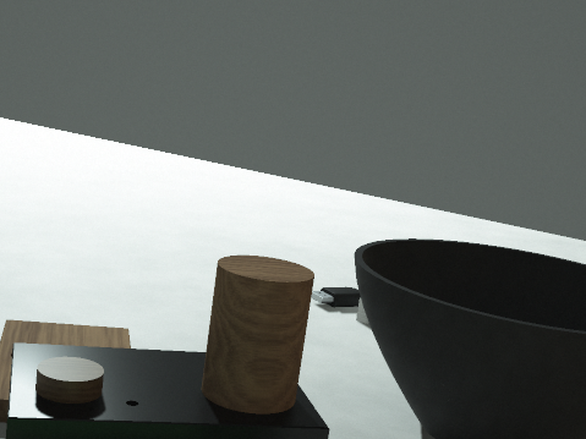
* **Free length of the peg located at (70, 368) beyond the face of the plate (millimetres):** 8 millimetres
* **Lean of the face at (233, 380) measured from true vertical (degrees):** 0°
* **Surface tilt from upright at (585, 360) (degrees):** 19°
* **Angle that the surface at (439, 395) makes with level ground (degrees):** 56°
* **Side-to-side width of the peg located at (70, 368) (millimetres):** 23 millimetres
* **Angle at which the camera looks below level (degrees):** 11°
